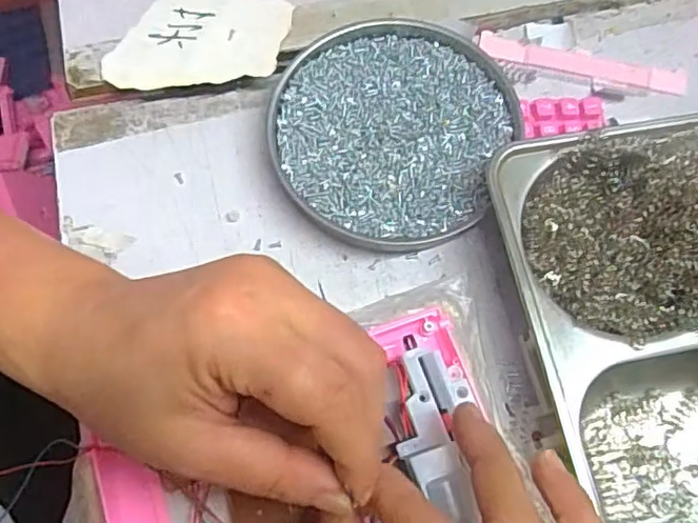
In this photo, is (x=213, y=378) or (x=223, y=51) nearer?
(x=213, y=378)

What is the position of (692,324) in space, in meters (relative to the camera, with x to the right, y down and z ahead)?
(0.158, 0.029, 0.294)

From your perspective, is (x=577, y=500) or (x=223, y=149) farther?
(x=223, y=149)

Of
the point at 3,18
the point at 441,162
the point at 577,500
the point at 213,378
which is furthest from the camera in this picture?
the point at 3,18

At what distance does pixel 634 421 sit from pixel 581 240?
92 millimetres

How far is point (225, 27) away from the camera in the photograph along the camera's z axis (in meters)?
0.377

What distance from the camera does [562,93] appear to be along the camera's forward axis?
37.8cm

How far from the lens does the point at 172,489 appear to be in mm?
277

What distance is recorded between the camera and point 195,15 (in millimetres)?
380

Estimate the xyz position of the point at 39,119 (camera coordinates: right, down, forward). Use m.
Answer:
(-0.495, -0.227, 1.030)

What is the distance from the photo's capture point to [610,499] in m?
0.299

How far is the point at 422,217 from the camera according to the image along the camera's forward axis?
13.51 inches

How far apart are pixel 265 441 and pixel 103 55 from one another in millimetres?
264

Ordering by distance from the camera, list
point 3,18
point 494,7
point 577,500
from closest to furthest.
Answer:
point 577,500
point 494,7
point 3,18

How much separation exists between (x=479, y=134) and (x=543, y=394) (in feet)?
0.472

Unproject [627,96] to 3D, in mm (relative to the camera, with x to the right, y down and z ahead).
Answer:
(167, -99, 381)

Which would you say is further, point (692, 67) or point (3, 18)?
point (3, 18)

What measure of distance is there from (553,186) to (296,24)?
0.179 meters

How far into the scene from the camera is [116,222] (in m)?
0.354

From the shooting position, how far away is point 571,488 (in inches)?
9.07

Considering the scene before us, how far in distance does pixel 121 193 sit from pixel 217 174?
0.054 metres

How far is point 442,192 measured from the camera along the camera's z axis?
346 millimetres
